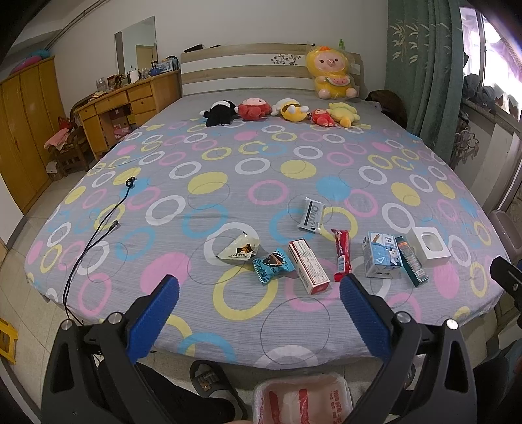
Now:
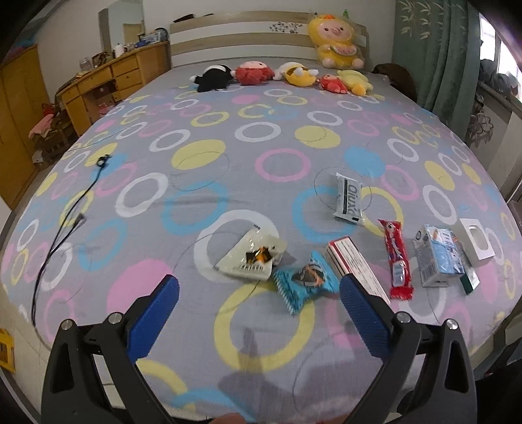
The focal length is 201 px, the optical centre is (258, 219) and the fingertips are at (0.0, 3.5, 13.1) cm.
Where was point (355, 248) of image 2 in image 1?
[307, 246]
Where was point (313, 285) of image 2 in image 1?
[274, 265]
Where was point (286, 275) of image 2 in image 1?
[260, 261]
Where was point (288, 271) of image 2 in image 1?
[261, 259]
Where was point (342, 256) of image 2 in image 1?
[297, 250]
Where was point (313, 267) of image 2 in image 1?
[275, 254]
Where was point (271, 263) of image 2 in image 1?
[251, 253]
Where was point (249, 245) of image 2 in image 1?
[239, 244]
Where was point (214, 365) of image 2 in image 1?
[211, 315]
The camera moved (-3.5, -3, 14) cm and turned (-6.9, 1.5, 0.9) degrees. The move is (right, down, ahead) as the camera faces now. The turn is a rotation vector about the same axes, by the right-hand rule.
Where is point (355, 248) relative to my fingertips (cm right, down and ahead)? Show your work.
In image 1: (307, 246)
Lens distortion: too large to triangulate
Depth ≈ 21.5 cm
Right of the camera ≈ 11.3 cm
Down from the camera ≈ 3.4 cm
From the fingertips = (right, down, depth) − fingertips = (11.3, 3.4, 21.5) − (0.0, 3.5, 13.1) = (11.3, -0.1, 8.4) cm
If I closed now, would that point be between the fingertips? no
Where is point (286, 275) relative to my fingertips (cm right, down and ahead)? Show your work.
In image 1: (260, 261)
Lens distortion: small
Without the rotation = (260, 261) rotated by (6.9, -1.5, -0.9) degrees = (255, 236)
Disparity in y = 236 − 275 = -39 px
Pixels from centre = 236 − 219 = 17 px
Depth = (focal length × move down − pixels from centre × move ahead) ÷ disparity = (201 × (-3) − 17 × 14) ÷ (-39) = (-603 − 238) ÷ (-39) = -841 ÷ (-39) = 21.6 cm
Right of the camera ≈ 3.1 cm
Down from the camera ≈ 6.2 cm
From the fingertips = (right, down, depth) − fingertips = (3.1, 6.2, 21.6) − (0.0, 3.5, 13.1) = (3.1, 2.7, 8.5) cm
If I closed now, would that point be between the fingertips? no
